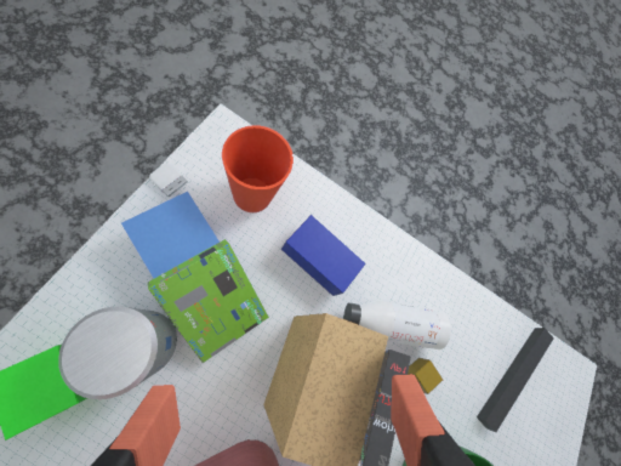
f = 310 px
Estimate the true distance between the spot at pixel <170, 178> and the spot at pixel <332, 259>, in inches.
about 9.4 in

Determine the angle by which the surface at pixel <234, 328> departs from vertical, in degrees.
about 56°

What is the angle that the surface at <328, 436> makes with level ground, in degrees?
about 0°

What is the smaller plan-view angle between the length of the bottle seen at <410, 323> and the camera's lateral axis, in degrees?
about 9°

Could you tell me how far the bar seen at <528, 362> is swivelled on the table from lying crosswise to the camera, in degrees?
about 42°

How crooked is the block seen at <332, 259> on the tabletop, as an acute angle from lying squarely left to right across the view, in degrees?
about 40°

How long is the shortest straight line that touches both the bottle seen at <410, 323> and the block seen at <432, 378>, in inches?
about 0.5 in

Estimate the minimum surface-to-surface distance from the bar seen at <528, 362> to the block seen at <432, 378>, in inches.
about 3.3 in

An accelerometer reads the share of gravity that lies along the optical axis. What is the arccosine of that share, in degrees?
about 21°

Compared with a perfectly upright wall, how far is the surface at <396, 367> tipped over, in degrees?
about 69°

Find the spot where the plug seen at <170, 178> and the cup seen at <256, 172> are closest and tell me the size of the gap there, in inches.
about 2.3 in

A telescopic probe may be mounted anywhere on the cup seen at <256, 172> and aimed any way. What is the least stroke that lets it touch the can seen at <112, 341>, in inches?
about 6.0 in

